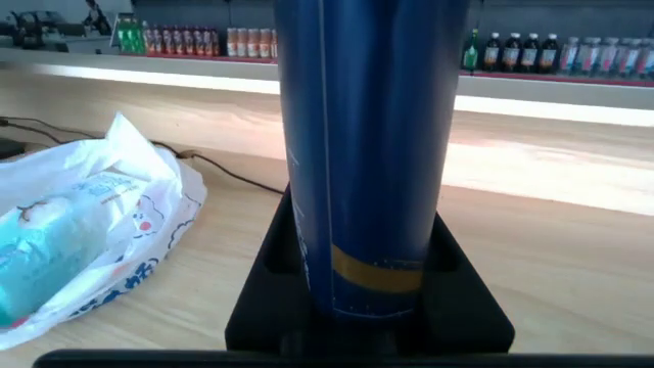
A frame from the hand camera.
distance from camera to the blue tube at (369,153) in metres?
0.053 metres

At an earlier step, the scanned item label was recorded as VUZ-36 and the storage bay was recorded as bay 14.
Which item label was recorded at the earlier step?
The label VUZ-36

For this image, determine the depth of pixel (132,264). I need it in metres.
0.319 metres

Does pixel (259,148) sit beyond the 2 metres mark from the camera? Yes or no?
no

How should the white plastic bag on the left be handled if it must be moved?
It should be gathered gently and supported from below so that its contents do not spill out.

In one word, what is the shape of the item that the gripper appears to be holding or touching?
Cylinder

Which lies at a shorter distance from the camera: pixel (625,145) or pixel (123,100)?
pixel (625,145)

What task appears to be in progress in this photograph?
A dark blue cylindrical object appears to be being moved or positioned above a wooden surface.

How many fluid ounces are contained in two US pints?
Two US pints contain 32 US fluid ounces.

